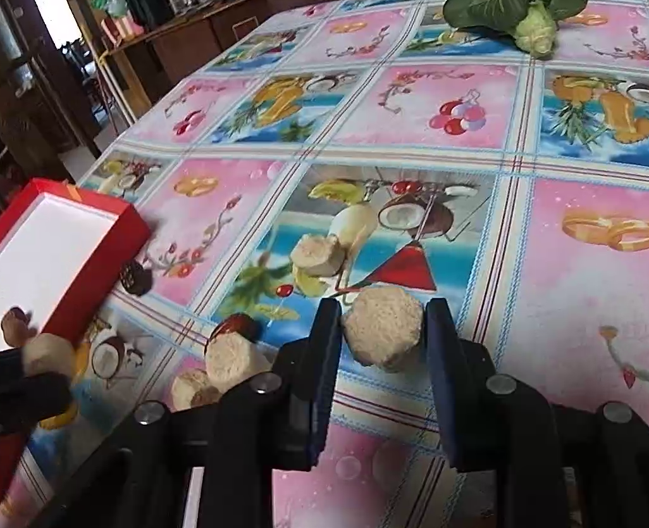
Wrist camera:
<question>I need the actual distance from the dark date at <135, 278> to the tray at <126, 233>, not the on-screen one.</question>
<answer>About 0.044 metres apart.</answer>
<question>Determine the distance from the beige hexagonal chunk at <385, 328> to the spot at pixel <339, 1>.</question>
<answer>roughly 0.558 metres</answer>
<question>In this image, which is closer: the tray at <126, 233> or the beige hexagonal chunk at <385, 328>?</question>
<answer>It looks like the beige hexagonal chunk is nearer.</answer>
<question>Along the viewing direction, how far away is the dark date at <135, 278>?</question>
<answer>The depth is 0.230 metres.</answer>
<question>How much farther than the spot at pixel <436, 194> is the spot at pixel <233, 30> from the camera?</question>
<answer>About 1.080 metres further away.</answer>
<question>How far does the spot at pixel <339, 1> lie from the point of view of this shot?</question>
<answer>Depth: 0.490 metres.</answer>
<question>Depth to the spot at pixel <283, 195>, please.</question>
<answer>About 0.248 metres.</answer>
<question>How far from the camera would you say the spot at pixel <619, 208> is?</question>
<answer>The depth is 0.154 metres.</answer>
